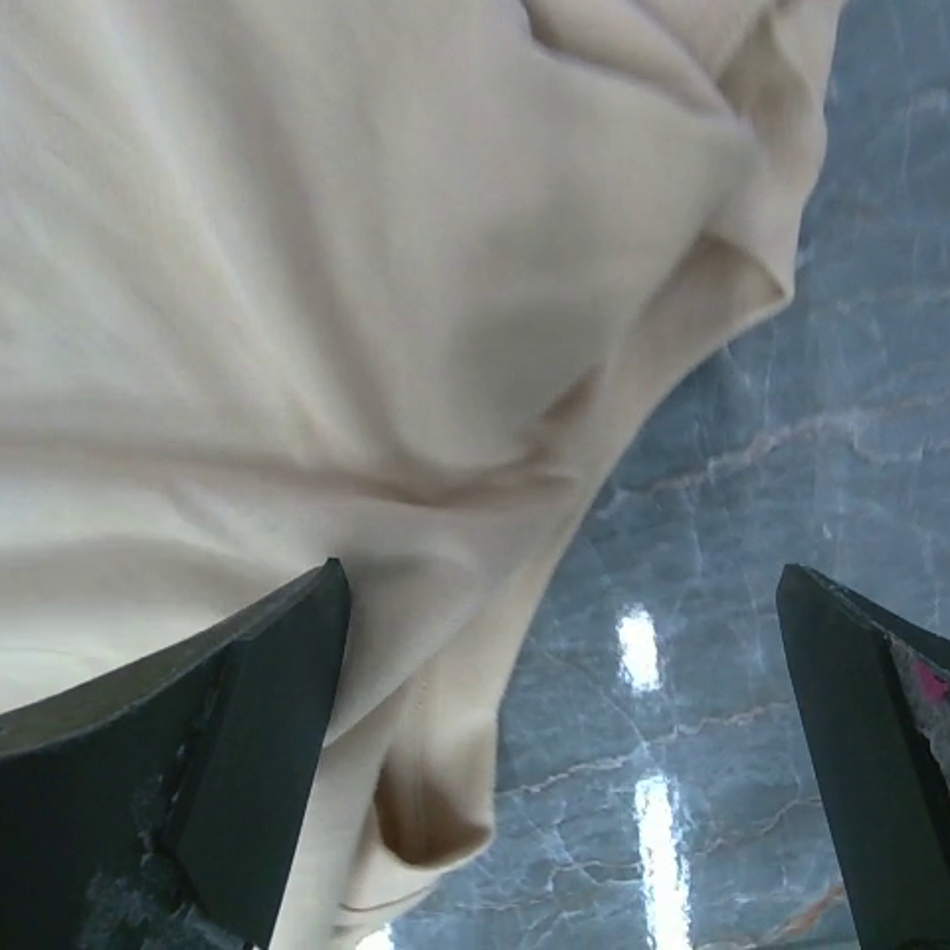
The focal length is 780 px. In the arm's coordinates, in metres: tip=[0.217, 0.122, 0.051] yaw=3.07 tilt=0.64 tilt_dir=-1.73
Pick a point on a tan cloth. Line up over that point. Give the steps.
Tan cloth: pixel (345, 278)
Where the gripper would land: (556, 542)
Gap right in the image ≈ -0.041 m
Gap up in the image ≈ 0.058 m
Image right, in the arm's axes = (cos(yaw), sin(yaw)) = (cos(3.07), sin(3.07)) = (-0.997, 0.072)
Image up, in the arm's axes = (-sin(yaw), cos(yaw)) = (-0.072, -0.997)
Move = gap right × image right + gap up × image up = -0.041 × (-0.997, 0.072) + 0.058 × (-0.072, -0.997) = (0.037, -0.061) m
Target = tip + move = (0.217, 0.122) + (0.037, -0.061) = (0.254, 0.061) m
Distance to move = √(0.037² + (-0.061)²) = 0.071 m
Lined up to begin with (within 0.02 m)? 0.071 ≥ 0.02, so no
